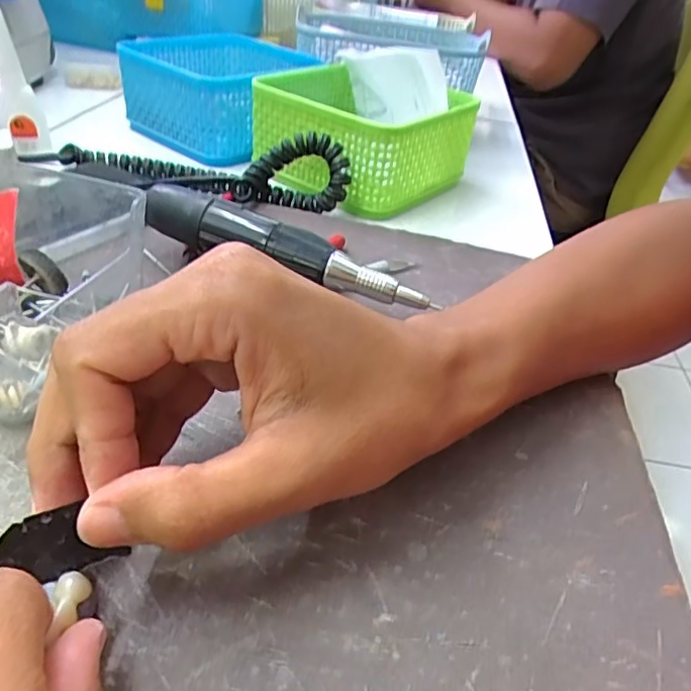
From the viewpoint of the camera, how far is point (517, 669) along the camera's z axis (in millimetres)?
167

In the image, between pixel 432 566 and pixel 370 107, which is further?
pixel 370 107

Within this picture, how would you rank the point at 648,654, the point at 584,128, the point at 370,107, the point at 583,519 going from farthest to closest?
the point at 584,128 → the point at 370,107 → the point at 583,519 → the point at 648,654

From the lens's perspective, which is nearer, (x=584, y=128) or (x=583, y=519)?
(x=583, y=519)

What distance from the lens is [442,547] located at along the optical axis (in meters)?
0.196

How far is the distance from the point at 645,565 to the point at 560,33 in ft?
2.846

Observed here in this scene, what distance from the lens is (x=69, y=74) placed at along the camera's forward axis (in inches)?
22.17

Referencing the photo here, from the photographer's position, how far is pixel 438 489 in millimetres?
216

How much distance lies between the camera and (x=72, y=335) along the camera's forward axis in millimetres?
148

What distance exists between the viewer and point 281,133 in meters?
0.413

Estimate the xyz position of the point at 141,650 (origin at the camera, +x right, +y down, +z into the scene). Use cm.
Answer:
(-5.5, 8.3, 16.0)

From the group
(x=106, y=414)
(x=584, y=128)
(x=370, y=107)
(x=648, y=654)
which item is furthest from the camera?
(x=584, y=128)

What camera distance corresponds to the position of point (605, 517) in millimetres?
214

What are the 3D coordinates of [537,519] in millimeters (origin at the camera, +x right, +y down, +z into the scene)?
(69, 62, 209)

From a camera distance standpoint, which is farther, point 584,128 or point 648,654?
point 584,128

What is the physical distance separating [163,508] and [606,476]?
0.170 meters

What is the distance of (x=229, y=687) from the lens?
6.08 inches

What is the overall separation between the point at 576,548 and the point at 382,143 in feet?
0.870

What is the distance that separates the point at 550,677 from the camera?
166mm

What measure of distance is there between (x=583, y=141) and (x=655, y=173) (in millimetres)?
139

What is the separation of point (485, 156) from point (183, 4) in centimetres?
35.8

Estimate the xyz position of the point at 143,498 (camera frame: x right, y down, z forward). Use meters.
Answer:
(-0.050, 0.038, 0.144)
